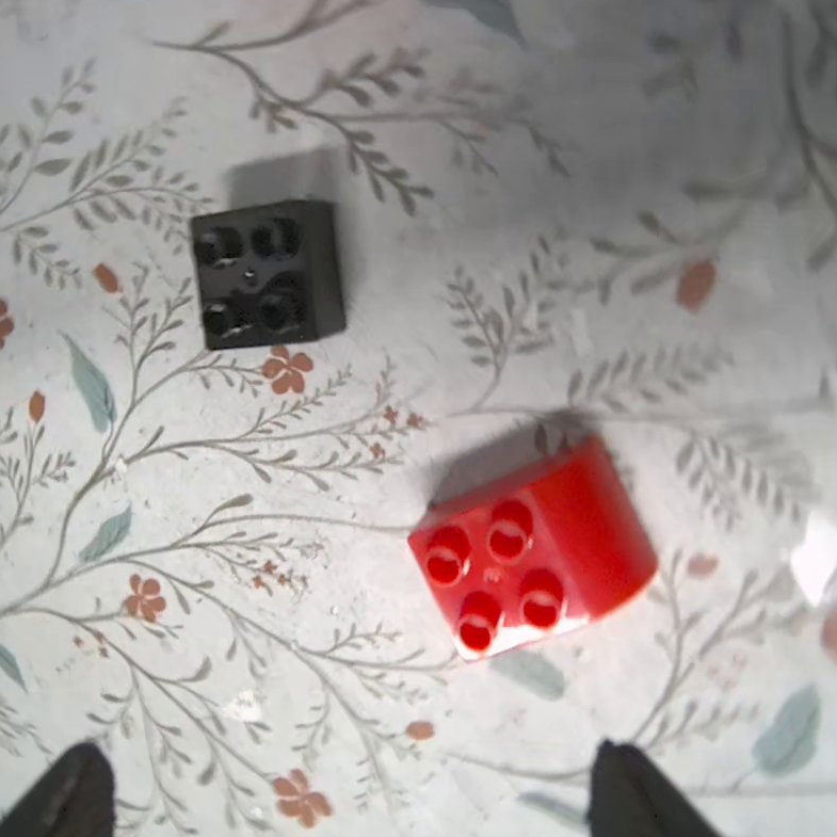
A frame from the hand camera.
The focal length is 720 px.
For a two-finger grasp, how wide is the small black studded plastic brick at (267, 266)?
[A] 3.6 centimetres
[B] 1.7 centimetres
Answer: A
